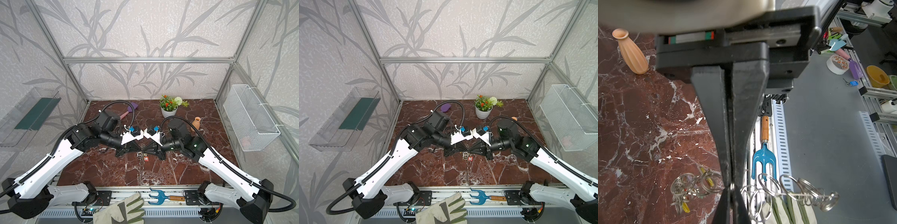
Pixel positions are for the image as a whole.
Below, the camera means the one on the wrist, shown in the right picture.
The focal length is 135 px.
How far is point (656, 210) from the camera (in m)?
0.329
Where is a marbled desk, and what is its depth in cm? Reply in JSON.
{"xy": [623, 124], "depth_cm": 40.1}
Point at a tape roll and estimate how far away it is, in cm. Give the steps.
Pixel: (837, 64)
Edges: (829, 57), (845, 71)
Size in the image = √((845 - 829)² + (71 - 57)²) = 21 px
Actual size ≈ 9.2 cm
Depth = focal length × actual size / size in the image = 135 × 9.2 / 21 = 59.1 cm
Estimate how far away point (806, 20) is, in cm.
7.5
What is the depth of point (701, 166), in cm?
38.4
